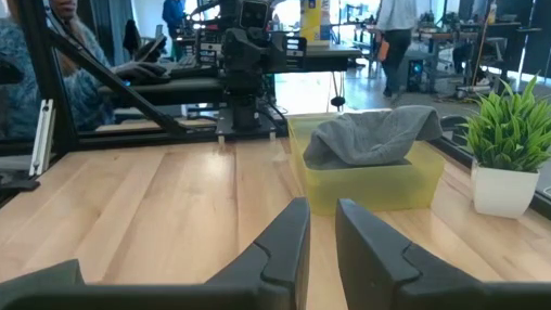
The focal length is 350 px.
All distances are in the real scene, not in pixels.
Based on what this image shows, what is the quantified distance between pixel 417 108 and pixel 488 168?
0.388 ft

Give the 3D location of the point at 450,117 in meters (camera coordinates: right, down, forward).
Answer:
(0.354, -0.076, 0.691)

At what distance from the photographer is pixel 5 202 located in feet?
1.764

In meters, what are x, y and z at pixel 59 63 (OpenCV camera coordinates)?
(-0.408, -0.173, 0.679)

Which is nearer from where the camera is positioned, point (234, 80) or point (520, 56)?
point (234, 80)

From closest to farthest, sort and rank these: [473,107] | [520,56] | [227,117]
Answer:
[227,117]
[473,107]
[520,56]

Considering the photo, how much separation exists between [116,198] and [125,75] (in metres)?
0.628

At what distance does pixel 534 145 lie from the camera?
37.1 cm

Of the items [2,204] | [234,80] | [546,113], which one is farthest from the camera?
[234,80]

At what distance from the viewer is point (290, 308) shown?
0.049 meters

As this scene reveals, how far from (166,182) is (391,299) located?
549mm

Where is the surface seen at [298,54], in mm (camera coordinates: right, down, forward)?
(41, -175, 610)

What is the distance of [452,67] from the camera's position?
13.622ft

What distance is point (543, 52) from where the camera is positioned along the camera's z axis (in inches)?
163.22

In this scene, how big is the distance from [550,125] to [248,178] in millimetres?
412

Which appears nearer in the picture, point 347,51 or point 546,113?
point 546,113

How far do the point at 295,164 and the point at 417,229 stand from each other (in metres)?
0.238

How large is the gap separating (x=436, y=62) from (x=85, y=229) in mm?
4284

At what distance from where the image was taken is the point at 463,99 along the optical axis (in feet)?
13.126

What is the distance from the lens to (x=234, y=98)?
74.6 cm

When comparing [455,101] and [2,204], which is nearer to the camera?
[2,204]

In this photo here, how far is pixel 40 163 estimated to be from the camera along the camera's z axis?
64.2 centimetres

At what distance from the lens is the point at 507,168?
1.328 ft
